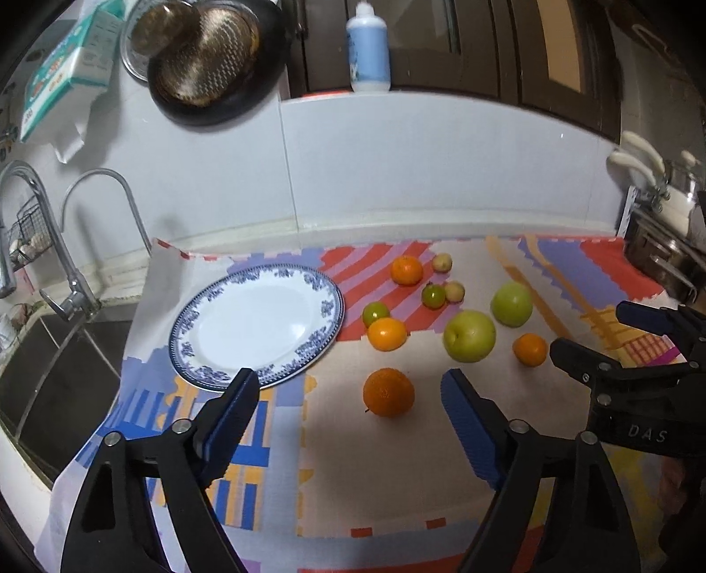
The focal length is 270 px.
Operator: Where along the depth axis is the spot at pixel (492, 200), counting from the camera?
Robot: 39.5 cm
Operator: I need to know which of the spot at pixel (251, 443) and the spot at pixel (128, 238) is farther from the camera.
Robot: the spot at pixel (128, 238)
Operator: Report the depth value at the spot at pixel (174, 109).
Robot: 25.4 cm
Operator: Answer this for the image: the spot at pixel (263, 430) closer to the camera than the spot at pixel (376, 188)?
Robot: yep
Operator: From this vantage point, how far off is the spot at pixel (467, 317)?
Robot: 23.1 cm
